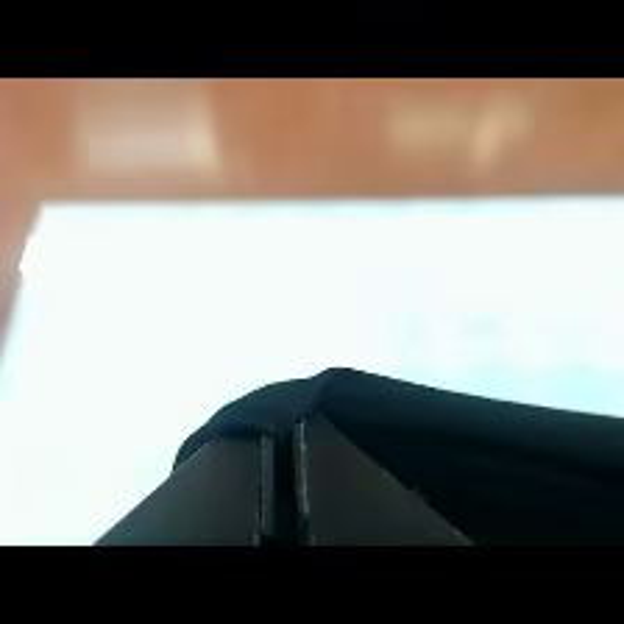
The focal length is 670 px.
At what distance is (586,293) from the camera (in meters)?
0.661

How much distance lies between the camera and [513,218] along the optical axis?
718 mm

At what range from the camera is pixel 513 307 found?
654mm

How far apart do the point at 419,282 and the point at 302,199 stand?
163 millimetres

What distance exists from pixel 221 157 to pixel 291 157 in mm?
77

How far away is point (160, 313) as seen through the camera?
665mm

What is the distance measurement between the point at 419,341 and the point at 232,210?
251 millimetres

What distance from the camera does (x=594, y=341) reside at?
0.632 m

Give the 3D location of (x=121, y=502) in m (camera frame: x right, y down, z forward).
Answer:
(-0.143, 0.152, 0.563)

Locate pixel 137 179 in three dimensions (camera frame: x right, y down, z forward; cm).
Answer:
(-17.2, -16.1, 75.2)

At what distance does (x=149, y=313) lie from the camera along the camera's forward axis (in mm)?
665

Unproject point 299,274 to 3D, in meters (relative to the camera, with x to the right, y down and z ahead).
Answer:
(0.009, -0.050, 0.684)

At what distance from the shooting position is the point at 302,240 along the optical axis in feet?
2.320

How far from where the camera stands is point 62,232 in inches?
28.45

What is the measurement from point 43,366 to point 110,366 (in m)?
0.065

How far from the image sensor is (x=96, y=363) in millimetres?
636

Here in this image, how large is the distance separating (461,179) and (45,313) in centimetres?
46.4

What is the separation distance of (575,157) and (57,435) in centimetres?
61.3
